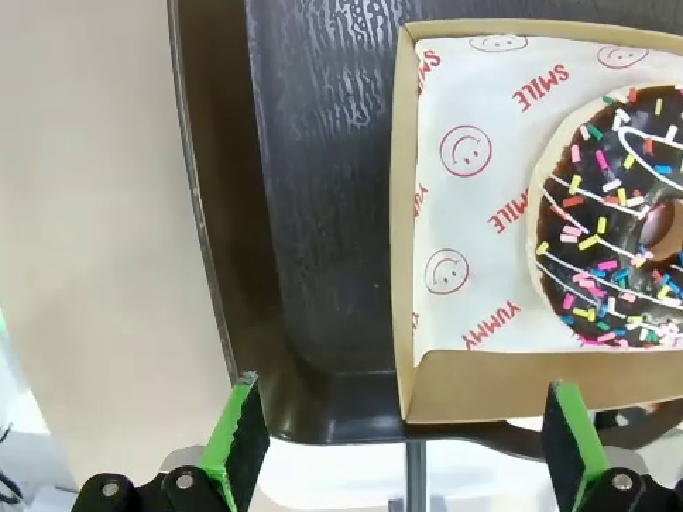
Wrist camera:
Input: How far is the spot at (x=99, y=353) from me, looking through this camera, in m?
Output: about 0.461 m
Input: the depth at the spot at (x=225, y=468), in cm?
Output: about 10.3 cm
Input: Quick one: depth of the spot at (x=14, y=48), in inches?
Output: about 13.8 in
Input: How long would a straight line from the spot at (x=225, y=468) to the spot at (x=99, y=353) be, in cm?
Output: about 41.9 cm
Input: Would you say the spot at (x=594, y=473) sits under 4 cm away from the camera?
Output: no
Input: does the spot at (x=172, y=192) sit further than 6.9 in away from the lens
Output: yes
